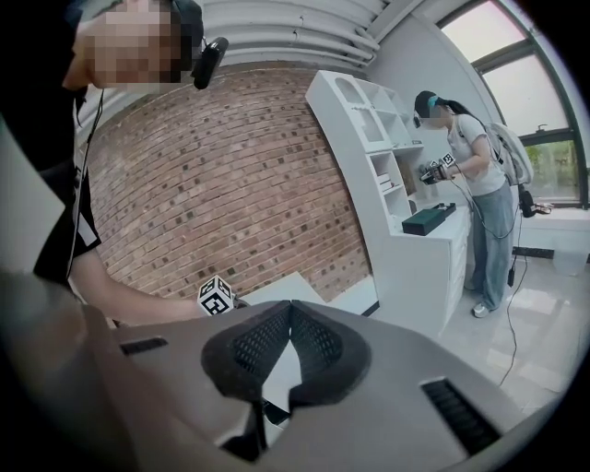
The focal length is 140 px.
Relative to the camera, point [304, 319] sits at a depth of 3.3in.
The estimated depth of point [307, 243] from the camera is 36.6in.
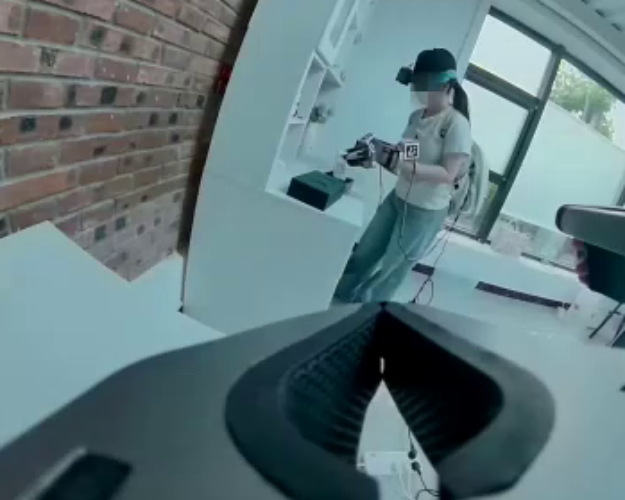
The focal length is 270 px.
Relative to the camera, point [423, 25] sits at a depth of 56.1in.
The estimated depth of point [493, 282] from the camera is 86.8in.
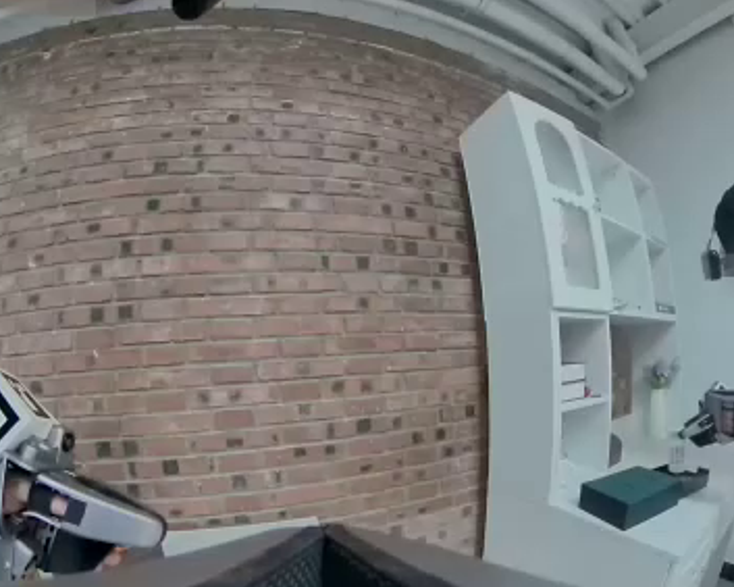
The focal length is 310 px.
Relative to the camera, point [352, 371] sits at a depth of 33.6in.
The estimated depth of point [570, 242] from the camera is 33.0in.
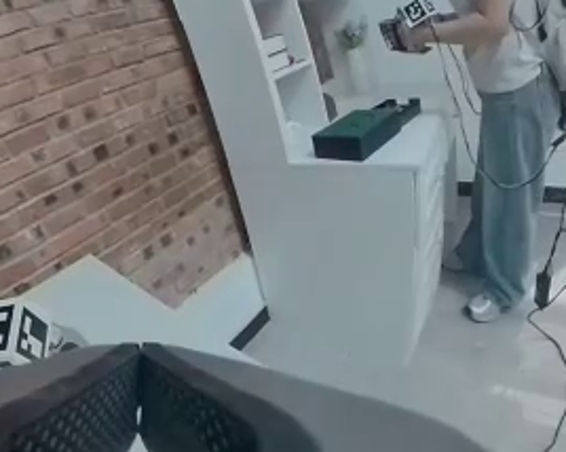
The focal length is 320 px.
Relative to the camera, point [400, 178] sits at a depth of 32.3in.
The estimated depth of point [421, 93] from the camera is 61.0in.
